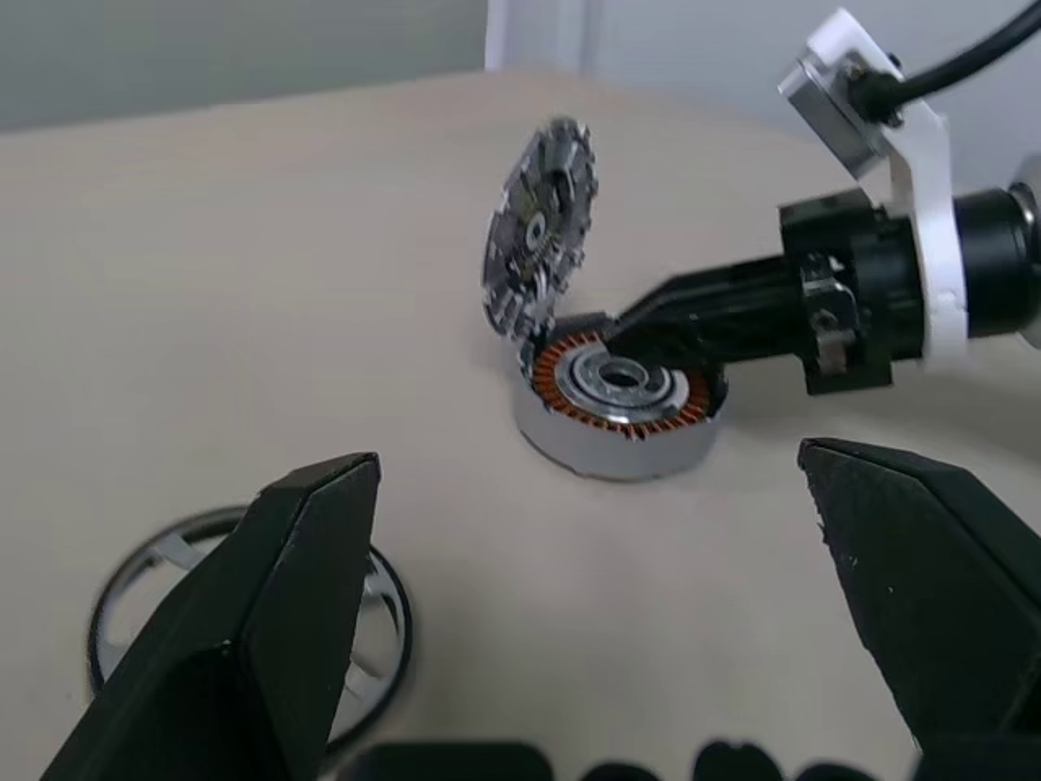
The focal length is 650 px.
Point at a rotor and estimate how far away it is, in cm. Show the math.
Position in the image: (542, 228)
Endpoints: (500, 335), (581, 126)
Size in pixels = √((581 - 500)² + (335 - 126)²) = 224 px
Actual size ≈ 8.4 cm
Distance from the camera = focal length × actual size / size in pixels = 650 × 8.4 / 224 = 24.4 cm
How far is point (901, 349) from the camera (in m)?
0.205
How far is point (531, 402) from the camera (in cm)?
24.7
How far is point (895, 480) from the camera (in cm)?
8.0
